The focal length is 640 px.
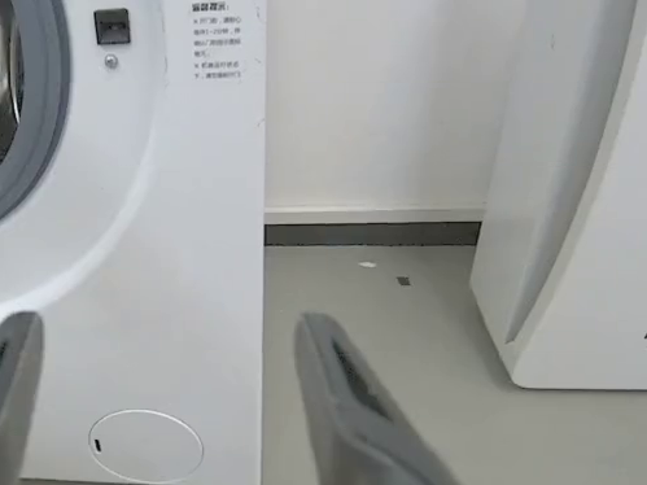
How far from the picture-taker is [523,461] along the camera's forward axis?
29.40 inches

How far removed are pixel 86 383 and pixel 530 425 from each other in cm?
51.4

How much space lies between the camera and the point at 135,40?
16.12 inches

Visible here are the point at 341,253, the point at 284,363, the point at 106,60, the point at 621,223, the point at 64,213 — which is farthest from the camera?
the point at 341,253

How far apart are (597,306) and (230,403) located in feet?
1.34

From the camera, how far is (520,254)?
2.611 ft

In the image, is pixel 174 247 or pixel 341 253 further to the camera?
pixel 341 253

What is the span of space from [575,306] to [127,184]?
50.5cm

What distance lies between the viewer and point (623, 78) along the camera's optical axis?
0.62 metres

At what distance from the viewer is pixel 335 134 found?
99.3 cm

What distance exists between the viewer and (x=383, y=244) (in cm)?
110.1

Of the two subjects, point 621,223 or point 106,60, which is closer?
point 106,60

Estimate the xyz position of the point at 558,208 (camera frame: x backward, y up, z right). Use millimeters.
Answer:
(-726, 33, 229)

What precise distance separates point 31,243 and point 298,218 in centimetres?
60.5

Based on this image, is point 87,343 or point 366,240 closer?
point 87,343

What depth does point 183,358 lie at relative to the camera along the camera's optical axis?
533 mm

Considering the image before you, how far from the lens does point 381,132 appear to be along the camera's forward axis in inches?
39.32

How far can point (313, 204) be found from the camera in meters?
1.05

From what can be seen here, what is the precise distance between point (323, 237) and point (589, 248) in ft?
1.48

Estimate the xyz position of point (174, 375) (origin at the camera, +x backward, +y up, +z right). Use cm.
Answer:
(-54.3, -11.6, -12.8)

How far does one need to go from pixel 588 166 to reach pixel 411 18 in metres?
0.35

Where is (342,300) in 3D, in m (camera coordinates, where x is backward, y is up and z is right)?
(-0.974, -0.085, 0.025)

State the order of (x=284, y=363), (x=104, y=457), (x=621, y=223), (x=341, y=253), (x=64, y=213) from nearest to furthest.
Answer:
(x=64, y=213) → (x=104, y=457) → (x=621, y=223) → (x=284, y=363) → (x=341, y=253)
